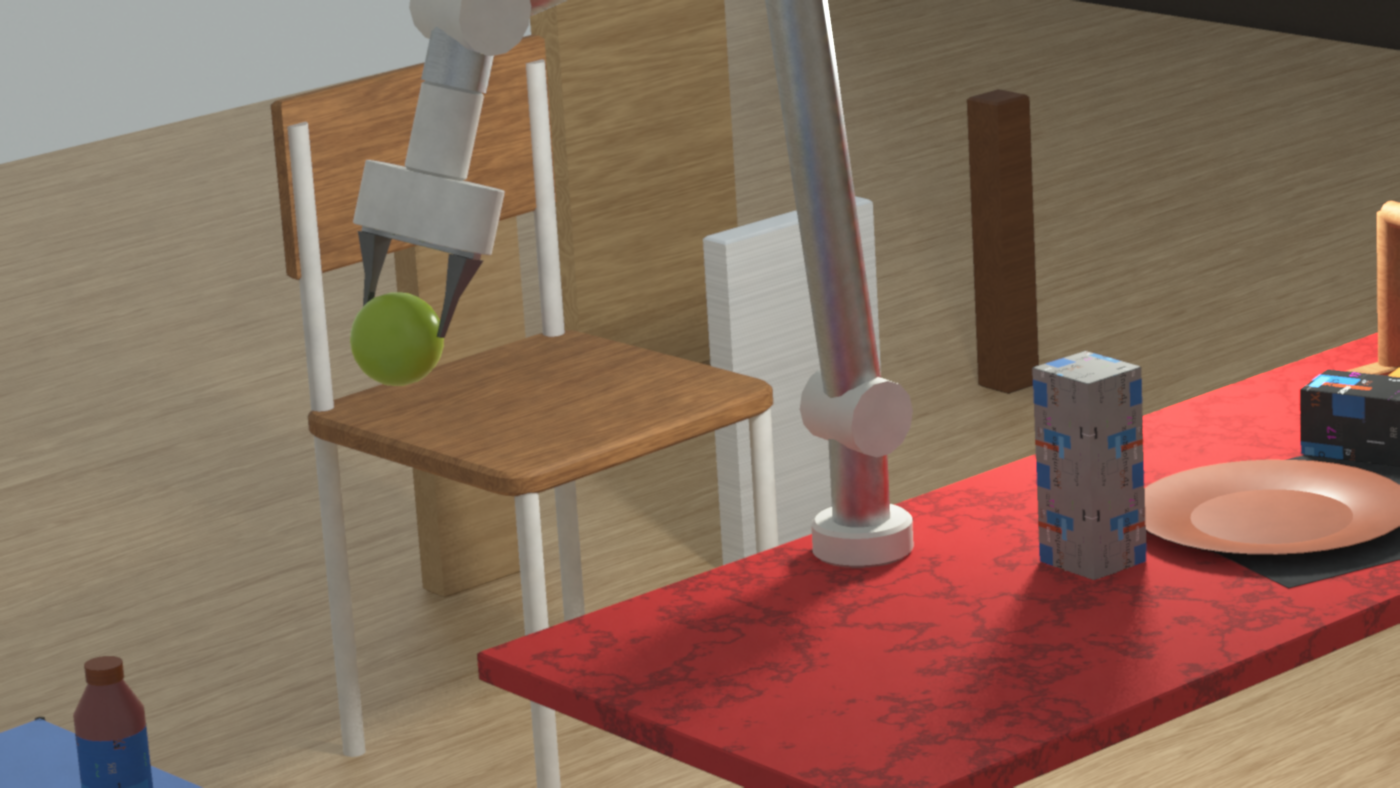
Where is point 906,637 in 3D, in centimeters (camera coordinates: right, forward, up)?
(18.8, 365.0, -22.1)

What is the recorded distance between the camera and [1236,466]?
3996mm

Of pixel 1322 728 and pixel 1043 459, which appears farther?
pixel 1322 728

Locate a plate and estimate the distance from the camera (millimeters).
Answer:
(1272, 506), 3908 millimeters

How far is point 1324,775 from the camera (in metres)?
4.84

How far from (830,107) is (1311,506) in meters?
0.64

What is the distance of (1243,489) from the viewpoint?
395.8 cm

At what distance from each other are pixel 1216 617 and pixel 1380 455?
0.44 meters

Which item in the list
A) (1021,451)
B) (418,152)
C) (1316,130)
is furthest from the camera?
(1316,130)

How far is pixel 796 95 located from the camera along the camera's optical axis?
368.5 cm

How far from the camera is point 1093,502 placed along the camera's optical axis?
12.259 ft

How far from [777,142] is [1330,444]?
3959 mm

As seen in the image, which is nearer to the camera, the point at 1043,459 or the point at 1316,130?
the point at 1043,459

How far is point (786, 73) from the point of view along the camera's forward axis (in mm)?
3682

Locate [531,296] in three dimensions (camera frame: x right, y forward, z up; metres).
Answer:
(-0.294, 7.003, 0.170)

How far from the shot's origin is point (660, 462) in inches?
240.35

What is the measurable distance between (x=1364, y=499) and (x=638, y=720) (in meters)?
0.82

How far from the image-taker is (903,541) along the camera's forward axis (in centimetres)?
383.6
